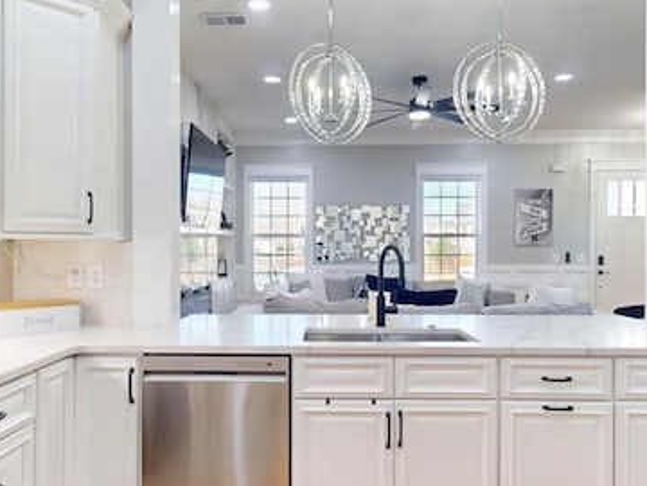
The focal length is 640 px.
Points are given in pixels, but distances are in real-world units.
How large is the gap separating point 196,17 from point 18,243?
2.16 meters

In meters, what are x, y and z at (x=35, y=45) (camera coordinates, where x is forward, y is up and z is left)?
(2.62, 0.82, 1.20)

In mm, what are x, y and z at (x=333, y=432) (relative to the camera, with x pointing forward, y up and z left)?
(2530, -758, -38)

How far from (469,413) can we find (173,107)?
2.01m

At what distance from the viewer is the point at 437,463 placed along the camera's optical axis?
2516 mm

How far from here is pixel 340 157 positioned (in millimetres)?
9159

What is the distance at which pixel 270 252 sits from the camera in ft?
29.6

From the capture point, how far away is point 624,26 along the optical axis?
4696mm

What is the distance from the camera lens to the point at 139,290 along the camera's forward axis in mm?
3119

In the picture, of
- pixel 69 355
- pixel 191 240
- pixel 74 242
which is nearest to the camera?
pixel 69 355

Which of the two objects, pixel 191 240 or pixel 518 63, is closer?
pixel 518 63

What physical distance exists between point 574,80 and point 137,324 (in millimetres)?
5035

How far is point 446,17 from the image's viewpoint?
4501 mm

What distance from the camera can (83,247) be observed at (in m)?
3.14

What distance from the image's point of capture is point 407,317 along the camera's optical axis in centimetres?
363

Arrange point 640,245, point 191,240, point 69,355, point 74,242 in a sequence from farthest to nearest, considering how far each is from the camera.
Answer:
1. point 640,245
2. point 191,240
3. point 74,242
4. point 69,355

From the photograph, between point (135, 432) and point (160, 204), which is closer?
point (135, 432)

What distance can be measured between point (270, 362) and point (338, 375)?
0.91 feet

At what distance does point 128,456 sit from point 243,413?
500mm

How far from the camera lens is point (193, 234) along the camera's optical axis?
5.68 meters

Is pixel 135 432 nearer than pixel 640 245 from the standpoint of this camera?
Yes

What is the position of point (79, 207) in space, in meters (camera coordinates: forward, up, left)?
(2.79, 0.15, 1.08)

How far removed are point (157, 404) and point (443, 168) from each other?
7.21 m
